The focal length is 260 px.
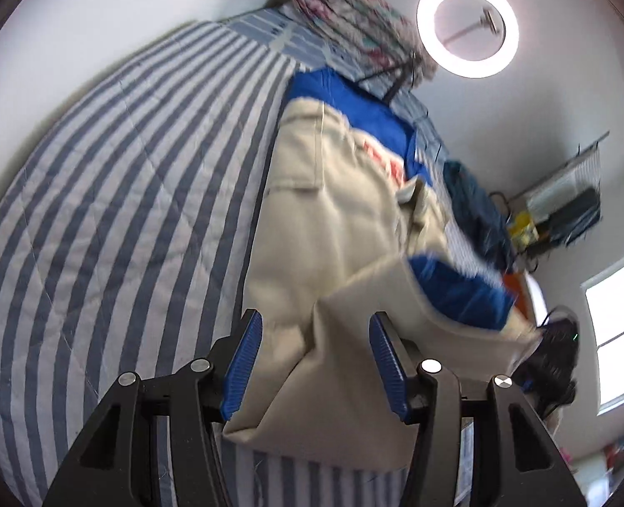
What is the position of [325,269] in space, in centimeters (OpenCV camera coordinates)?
(1.0, 1.1, 17.6)

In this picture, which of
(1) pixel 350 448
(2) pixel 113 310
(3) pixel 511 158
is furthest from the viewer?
(3) pixel 511 158

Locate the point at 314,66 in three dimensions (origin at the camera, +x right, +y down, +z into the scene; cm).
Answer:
(0.5, -44.3, 49.3)

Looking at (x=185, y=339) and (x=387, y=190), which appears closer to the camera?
(x=185, y=339)

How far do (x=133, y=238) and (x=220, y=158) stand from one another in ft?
0.344

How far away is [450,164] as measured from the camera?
0.612 m

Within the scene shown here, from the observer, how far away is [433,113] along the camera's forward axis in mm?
1520

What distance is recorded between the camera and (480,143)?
1.653 meters

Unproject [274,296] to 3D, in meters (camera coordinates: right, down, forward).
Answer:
(-0.022, 0.026, 0.151)

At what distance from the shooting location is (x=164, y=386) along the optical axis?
0.208 ft

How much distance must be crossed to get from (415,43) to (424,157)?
67.7cm

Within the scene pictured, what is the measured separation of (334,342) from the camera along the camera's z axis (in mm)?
150

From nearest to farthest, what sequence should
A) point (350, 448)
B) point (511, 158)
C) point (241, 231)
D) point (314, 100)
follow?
1. point (350, 448)
2. point (241, 231)
3. point (314, 100)
4. point (511, 158)

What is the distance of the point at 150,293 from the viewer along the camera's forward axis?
133mm

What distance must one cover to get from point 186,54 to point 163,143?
0.191m

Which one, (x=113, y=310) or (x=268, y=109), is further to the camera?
(x=268, y=109)

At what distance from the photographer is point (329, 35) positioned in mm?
784

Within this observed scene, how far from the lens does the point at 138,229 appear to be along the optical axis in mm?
142

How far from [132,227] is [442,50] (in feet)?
2.142

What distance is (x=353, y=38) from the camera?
0.795 meters

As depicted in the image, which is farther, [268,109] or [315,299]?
[268,109]

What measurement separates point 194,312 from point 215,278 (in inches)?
1.09

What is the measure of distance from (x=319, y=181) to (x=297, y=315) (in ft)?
0.367
